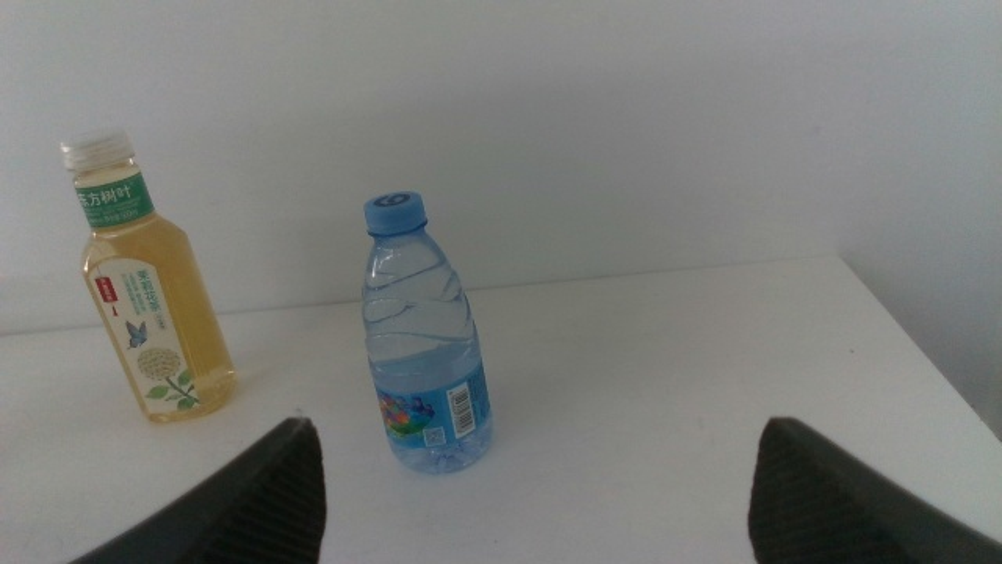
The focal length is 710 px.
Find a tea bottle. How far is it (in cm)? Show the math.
Position in the image: (149, 282)
Endpoints: (93, 140), (193, 417)
Size in the image = √((193 - 93)² + (417 - 140)²) = 294 px
Real size ≈ 20.0 cm
Distance from the camera = focal length · real size / size in the image = 710 · 20.0 / 294 = 48.3 cm
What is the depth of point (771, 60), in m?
0.554
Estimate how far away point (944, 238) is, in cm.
60.3
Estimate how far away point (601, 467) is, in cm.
40.7
